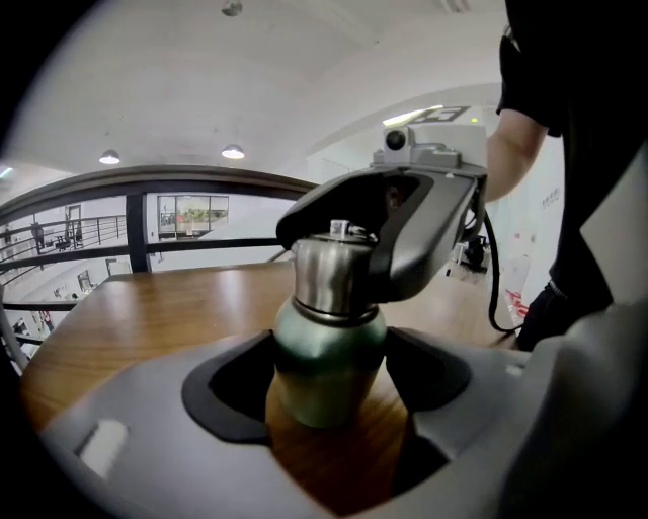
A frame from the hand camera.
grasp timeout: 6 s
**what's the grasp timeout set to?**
6 s

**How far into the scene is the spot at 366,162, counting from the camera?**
Around 3.64 metres.

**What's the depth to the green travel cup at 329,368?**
Around 0.08 metres.

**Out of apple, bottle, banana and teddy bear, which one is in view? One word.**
Bottle

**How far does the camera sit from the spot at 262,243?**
Around 0.54 metres.

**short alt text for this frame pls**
Two grippers at a metallic bottle

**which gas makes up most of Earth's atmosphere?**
Nitrogen

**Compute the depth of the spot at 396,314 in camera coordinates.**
Around 0.25 metres.

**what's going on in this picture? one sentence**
A person in dark clothing holds a grey gripper device over the top of a silver and green bottle on a wooden table, while the camera's own gripper is around its lower part.

